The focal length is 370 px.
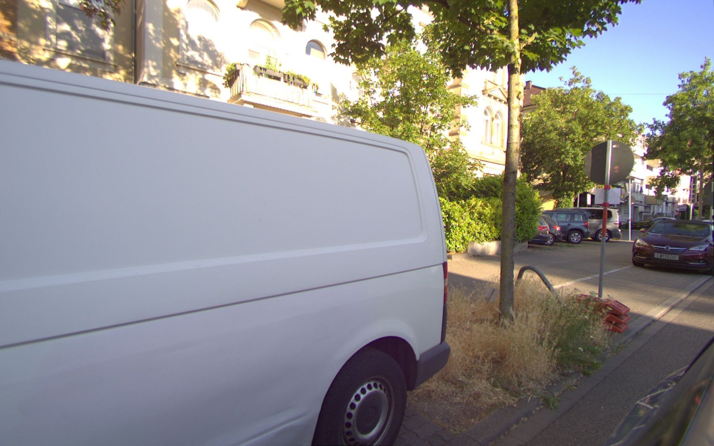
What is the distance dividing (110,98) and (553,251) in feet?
49.0

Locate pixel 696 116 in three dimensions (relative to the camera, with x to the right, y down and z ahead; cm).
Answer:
(1368, -391, 1468)

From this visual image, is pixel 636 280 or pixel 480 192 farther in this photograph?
pixel 480 192

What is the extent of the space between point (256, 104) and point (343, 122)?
0.58 m

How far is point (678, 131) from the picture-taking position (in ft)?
49.8

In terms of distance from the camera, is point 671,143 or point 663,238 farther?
point 671,143

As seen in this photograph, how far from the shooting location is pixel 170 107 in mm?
1365

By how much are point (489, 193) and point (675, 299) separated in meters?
7.78

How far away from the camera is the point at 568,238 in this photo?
2049cm

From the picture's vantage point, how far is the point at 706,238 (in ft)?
32.3

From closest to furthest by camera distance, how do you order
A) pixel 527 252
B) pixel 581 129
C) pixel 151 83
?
pixel 151 83, pixel 527 252, pixel 581 129

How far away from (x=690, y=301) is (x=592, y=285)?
59.3 inches

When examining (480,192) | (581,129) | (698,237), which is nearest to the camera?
(698,237)

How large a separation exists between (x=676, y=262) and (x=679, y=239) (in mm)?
641

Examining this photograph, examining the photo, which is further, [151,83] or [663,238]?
[663,238]

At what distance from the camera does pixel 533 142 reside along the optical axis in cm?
2609

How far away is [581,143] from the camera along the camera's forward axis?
23.6 meters

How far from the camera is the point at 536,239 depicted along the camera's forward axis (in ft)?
50.8

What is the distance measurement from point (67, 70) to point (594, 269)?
1125cm

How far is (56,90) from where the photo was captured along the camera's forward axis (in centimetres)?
125

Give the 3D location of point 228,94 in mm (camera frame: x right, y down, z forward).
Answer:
(-500, -480, 1487)

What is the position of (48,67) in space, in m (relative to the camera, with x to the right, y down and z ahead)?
(-1.11, -0.53, 1.35)

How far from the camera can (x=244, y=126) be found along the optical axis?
167 cm
